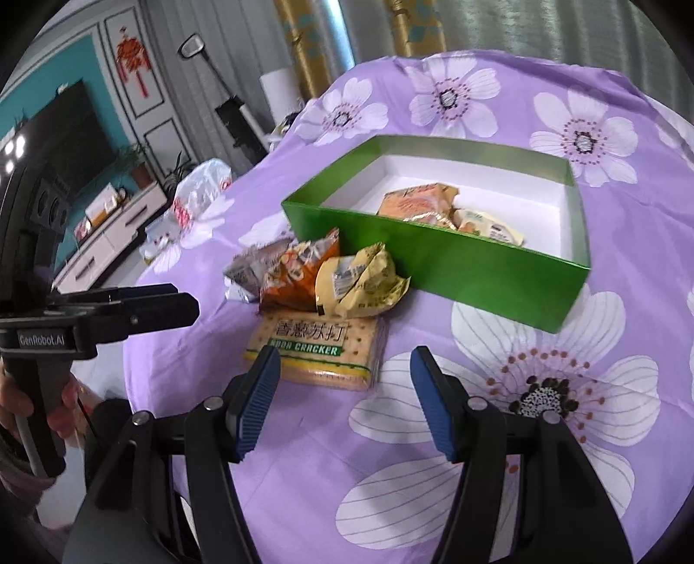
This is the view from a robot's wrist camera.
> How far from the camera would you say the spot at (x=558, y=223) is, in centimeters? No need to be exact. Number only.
23
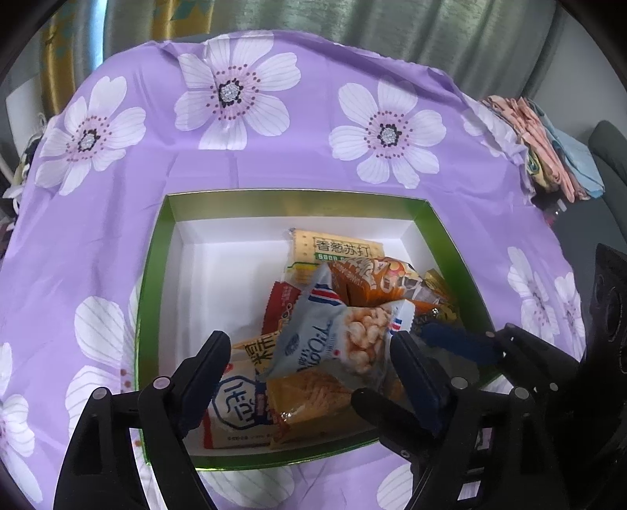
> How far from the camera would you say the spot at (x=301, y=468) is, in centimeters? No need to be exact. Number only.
14
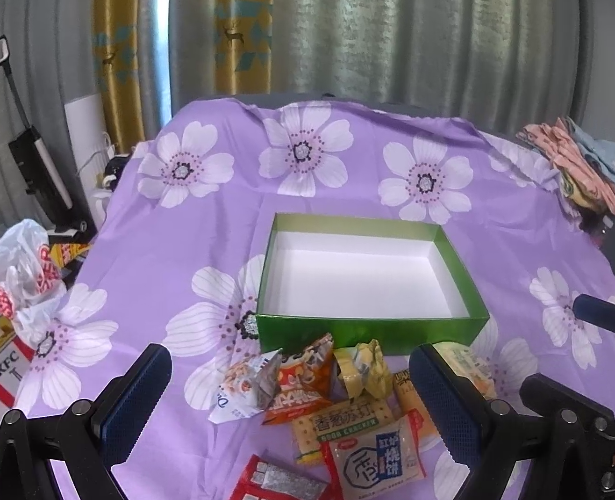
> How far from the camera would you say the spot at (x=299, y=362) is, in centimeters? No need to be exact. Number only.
26
